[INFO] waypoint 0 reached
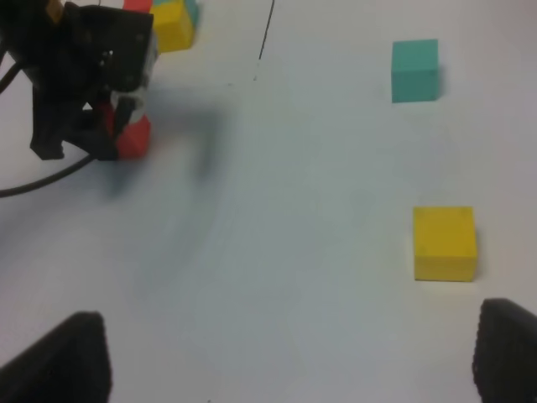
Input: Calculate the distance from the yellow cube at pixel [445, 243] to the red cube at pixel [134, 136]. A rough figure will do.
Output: Just about 28 centimeters.
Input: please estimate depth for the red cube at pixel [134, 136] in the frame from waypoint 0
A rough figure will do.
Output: Somewhere near 46 centimeters.
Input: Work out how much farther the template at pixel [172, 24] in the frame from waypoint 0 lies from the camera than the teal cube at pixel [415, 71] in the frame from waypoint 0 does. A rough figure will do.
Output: Close to 11 centimeters.
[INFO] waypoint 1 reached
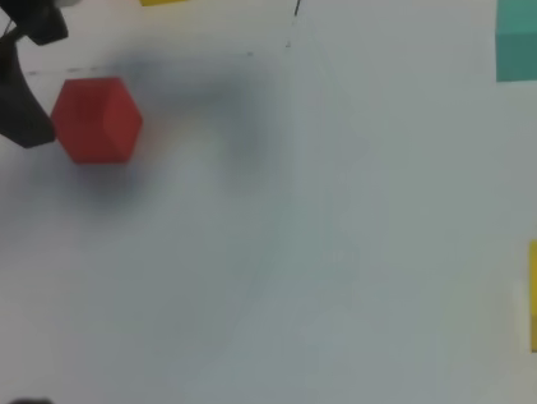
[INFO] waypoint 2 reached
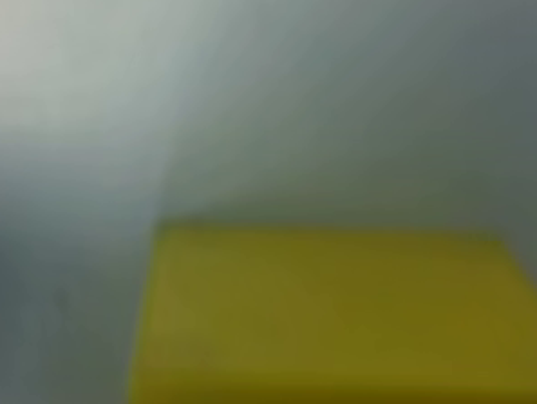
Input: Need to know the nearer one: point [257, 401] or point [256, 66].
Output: Point [257, 401] is in front.
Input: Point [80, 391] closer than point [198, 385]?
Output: no
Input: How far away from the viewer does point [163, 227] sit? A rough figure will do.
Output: 12 centimeters from the camera.
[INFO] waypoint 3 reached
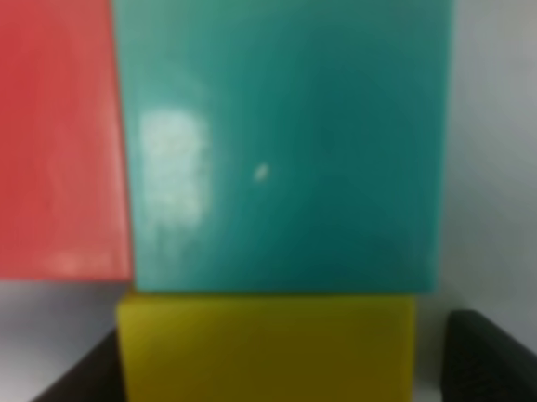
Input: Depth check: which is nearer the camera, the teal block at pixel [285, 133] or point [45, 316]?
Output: The teal block at pixel [285, 133].
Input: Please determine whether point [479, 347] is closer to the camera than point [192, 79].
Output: no
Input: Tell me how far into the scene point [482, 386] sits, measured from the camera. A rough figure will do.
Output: It's roughly 10 centimeters from the lens.
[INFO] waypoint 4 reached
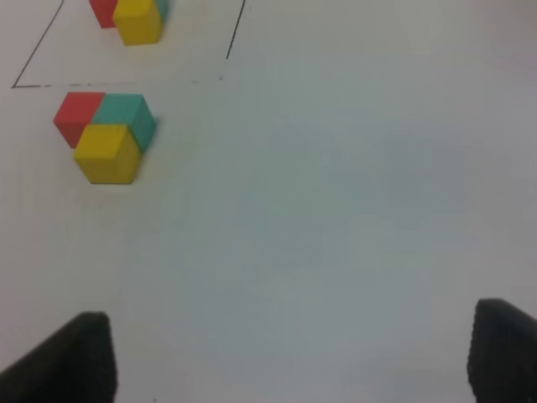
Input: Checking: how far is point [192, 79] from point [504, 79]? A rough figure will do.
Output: Close to 30 centimeters.
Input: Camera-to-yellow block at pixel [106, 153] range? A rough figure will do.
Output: I'd say 42 centimeters.
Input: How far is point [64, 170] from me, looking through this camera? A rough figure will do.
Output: Depth: 46 centimeters.
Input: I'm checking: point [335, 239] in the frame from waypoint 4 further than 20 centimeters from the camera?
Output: yes
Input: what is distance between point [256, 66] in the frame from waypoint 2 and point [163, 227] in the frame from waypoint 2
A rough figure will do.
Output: 2 centimeters or so.
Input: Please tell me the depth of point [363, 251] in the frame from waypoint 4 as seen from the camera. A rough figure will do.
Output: Looks like 38 centimeters.
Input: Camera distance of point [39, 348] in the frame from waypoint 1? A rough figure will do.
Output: Point [39, 348] in the frame from waypoint 1 sits about 41 centimeters away.
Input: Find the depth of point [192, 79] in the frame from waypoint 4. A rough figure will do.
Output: I'd estimate 52 centimeters.
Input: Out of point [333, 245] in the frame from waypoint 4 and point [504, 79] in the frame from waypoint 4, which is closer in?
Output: The nearer one is point [333, 245] in the frame from waypoint 4.
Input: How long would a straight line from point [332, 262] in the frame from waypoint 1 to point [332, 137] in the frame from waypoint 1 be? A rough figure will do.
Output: approx 9 centimeters
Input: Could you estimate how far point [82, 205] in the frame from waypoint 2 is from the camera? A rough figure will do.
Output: 12 centimeters, roughly.
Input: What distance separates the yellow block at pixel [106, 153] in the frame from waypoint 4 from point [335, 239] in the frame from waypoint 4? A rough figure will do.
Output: roughly 20 centimeters
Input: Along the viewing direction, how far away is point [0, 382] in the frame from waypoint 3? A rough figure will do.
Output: Close to 11 centimeters.
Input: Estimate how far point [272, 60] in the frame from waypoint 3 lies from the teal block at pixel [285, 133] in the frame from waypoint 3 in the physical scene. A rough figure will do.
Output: I get 1 centimeter.
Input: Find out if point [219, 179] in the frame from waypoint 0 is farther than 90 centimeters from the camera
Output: no
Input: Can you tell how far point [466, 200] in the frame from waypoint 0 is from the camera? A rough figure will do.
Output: Point [466, 200] in the frame from waypoint 0 sits about 39 centimeters away.
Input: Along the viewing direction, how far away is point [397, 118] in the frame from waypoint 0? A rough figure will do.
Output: Roughly 45 centimeters.
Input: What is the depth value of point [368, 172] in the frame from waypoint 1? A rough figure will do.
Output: Depth: 44 centimeters.
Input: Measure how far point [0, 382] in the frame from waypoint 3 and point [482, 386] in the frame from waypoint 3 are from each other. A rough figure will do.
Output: That's roughly 9 centimeters.
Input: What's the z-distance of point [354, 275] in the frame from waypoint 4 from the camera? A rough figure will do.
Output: Approximately 37 centimeters.
